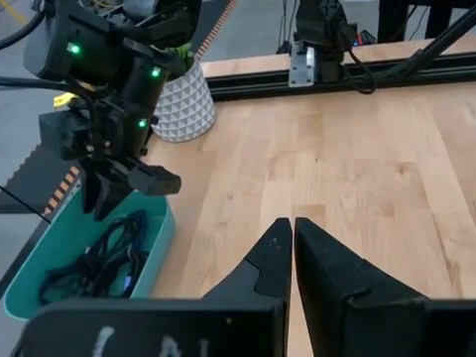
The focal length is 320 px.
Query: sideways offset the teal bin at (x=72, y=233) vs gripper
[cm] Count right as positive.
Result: -27.3
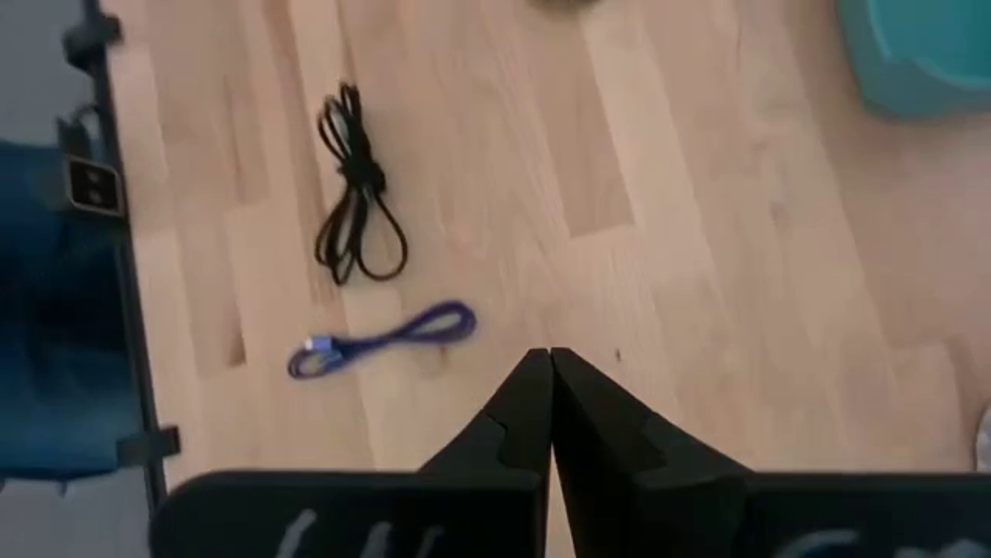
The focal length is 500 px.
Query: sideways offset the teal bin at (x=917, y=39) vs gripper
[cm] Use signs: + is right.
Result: +28.1
